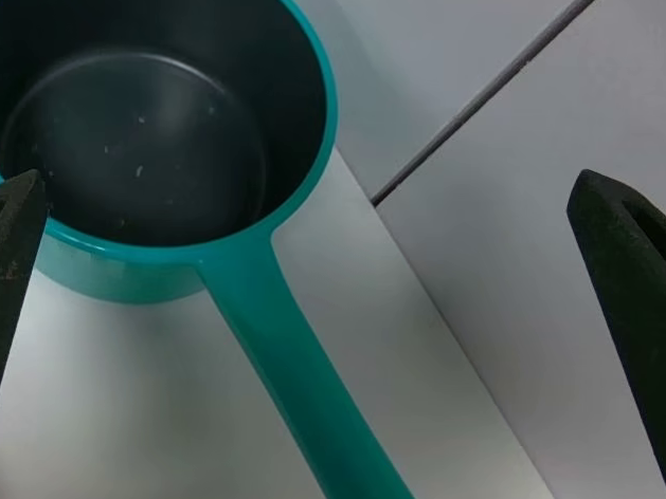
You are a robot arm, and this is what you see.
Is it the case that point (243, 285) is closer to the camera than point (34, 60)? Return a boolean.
true
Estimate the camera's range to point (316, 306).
roughly 10.5 in
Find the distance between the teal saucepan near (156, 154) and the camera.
roughly 10.2 in
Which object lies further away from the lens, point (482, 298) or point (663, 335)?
point (482, 298)
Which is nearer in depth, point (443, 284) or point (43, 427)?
point (43, 427)
